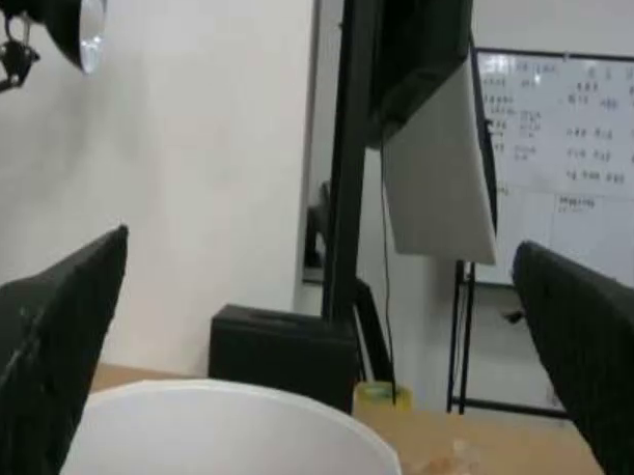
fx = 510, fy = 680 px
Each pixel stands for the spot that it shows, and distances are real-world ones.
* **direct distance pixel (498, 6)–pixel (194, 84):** 255.7 cm
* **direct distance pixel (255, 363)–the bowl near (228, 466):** 26.8 cm
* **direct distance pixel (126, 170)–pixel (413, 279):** 237.5 cm
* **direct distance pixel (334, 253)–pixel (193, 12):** 39.6 cm
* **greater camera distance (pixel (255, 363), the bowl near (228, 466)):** Pixel (255, 363)
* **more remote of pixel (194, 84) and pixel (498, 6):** Pixel (498, 6)
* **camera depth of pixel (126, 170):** 80.4 cm
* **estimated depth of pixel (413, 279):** 299.7 cm
